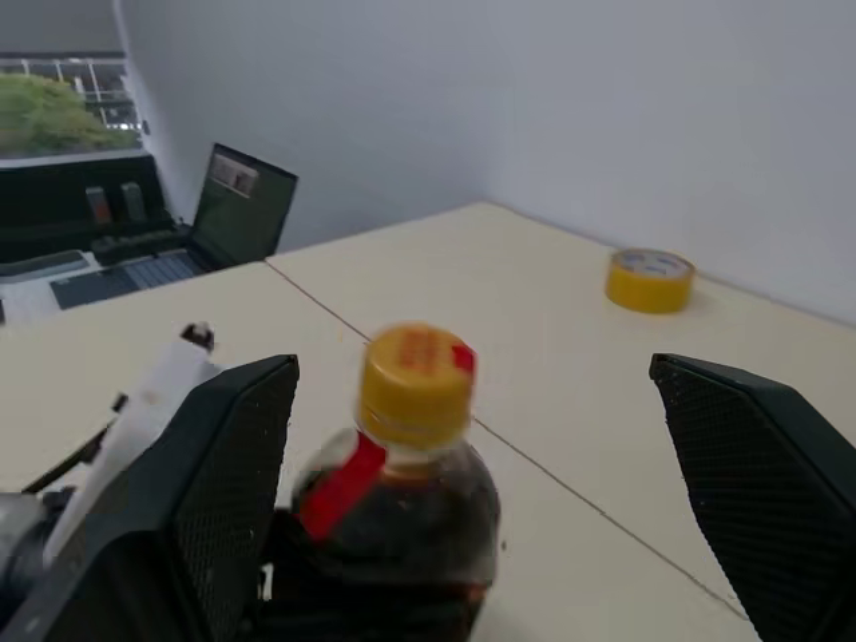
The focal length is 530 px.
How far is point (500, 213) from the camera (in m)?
0.787
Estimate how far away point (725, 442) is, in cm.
7.9
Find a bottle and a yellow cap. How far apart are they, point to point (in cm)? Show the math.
Bottle: at (396, 500), depth ≈ 12.3 cm
Yellow cap: at (417, 368), depth ≈ 11.1 cm
Difference across the image ≈ 3.2 cm
Depth difference = 12.3 - 11.1 = 1.2 cm
Distance = sqrt(difference across the image^2 + depth difference^2) = sqrt(3.2^2 + 1.2^2) = 3.4 cm
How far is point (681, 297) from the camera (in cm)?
51.5
